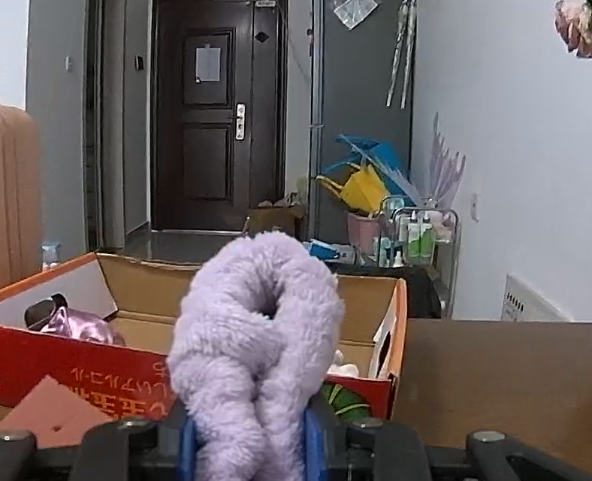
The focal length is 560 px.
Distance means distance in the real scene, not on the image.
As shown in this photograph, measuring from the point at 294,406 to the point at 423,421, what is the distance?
0.31 meters

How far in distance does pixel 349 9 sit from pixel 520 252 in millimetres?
1945

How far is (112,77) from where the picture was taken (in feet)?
12.60

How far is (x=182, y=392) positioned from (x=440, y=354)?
0.44m

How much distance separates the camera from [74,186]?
3.27m

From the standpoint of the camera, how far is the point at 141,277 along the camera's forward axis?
1.870 feet

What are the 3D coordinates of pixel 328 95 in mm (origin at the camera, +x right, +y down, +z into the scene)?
(183, -784, 2970)

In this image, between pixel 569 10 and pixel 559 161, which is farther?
pixel 559 161

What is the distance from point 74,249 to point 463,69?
2.51 metres

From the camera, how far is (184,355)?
12.1 centimetres

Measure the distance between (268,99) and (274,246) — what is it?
185.95 inches

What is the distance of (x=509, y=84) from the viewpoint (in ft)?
4.94

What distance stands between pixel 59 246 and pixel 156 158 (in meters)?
1.87

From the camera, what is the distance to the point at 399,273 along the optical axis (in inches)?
48.33

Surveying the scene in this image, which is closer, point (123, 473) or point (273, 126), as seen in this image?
point (123, 473)

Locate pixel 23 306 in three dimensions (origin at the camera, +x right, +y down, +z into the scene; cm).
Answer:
(-23.7, 5.6, 44.7)

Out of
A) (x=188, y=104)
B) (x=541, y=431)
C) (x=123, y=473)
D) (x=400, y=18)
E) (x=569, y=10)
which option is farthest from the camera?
(x=188, y=104)

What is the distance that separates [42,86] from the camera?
270.7 centimetres

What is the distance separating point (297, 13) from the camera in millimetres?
4508

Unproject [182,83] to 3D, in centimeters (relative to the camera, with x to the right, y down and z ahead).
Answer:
(-97.4, -137.2, 468.1)

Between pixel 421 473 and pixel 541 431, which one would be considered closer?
pixel 421 473

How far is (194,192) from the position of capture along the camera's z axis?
4.87 m

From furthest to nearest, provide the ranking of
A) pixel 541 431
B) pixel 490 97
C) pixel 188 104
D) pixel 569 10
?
pixel 188 104, pixel 490 97, pixel 569 10, pixel 541 431
